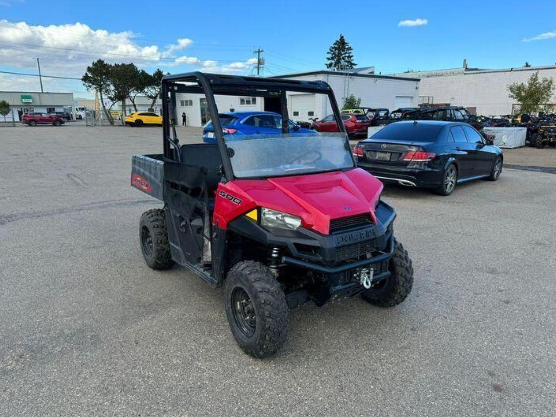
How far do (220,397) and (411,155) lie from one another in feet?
21.2

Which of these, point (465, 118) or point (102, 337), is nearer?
point (102, 337)

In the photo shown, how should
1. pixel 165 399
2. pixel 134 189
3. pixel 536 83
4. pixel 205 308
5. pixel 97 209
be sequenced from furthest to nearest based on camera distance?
pixel 536 83
pixel 134 189
pixel 97 209
pixel 205 308
pixel 165 399

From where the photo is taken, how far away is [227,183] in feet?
10.1

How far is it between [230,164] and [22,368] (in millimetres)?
2067

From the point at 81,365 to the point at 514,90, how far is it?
3530 centimetres

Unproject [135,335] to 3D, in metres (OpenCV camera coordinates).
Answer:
(-1.15, 1.02, 3.27)

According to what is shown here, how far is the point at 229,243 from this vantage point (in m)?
3.16

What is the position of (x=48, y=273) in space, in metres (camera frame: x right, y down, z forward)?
(-2.55, 0.72, 4.51)

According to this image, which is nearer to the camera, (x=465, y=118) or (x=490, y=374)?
(x=490, y=374)

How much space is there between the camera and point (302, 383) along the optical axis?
107 inches

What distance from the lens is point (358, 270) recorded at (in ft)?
9.66

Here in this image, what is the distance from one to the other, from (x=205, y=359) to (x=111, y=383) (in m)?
0.64

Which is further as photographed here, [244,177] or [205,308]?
[205,308]

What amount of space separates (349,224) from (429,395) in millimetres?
1221

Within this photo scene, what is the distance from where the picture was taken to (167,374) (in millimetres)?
2784

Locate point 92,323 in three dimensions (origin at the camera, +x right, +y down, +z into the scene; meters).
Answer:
(-1.59, 0.98, 3.46)

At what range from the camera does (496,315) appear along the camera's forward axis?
142 inches

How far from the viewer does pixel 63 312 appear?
3639 millimetres

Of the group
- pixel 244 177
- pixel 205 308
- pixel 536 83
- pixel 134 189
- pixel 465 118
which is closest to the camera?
pixel 244 177

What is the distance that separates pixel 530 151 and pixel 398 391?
18139mm

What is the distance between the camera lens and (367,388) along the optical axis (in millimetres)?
2659

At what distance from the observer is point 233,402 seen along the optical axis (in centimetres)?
253
